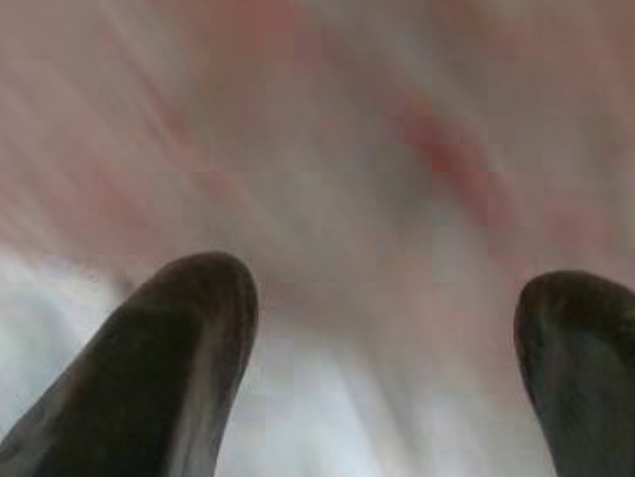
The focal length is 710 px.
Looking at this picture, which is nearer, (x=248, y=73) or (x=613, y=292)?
(x=613, y=292)

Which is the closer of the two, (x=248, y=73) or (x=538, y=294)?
(x=538, y=294)

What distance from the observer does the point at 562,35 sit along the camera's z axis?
0.481ft

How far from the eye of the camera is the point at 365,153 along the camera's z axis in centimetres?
21.8

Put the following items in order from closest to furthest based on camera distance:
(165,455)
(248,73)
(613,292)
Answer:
(165,455)
(613,292)
(248,73)

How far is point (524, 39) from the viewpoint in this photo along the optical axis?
0.496 ft

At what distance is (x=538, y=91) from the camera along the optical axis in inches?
6.50

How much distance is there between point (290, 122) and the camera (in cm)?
21.5

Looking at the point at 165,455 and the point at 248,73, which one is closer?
the point at 165,455

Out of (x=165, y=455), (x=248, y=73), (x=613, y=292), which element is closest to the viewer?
(x=165, y=455)

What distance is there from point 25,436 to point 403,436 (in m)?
0.663

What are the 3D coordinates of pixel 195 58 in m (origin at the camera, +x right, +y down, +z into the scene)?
(-0.036, -0.052, 0.200)

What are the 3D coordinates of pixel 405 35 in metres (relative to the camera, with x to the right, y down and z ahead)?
(0.020, -0.047, 0.163)

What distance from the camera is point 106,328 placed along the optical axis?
0.073 metres

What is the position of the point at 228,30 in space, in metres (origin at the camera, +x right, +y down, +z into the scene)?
(-0.024, -0.055, 0.184)

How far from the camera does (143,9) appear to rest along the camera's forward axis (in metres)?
0.188

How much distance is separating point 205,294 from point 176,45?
0.135 metres

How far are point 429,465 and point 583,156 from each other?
557mm

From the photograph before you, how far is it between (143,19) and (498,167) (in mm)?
108

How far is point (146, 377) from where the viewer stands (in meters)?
0.065

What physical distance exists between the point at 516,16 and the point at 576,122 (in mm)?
38

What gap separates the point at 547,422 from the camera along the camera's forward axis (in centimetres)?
9.1

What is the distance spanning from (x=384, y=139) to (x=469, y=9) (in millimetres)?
63
